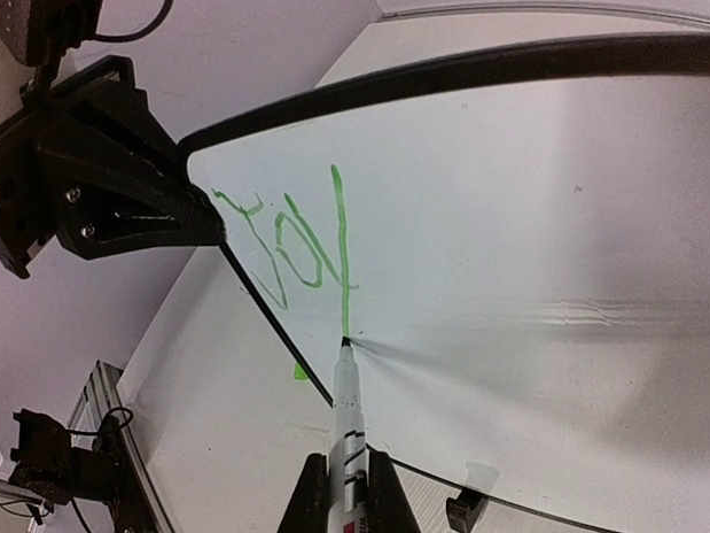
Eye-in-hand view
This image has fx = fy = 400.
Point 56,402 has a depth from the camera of 18.9 inches.
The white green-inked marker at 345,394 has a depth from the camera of 4.5 inches.
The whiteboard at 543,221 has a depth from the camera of 2.7 inches.
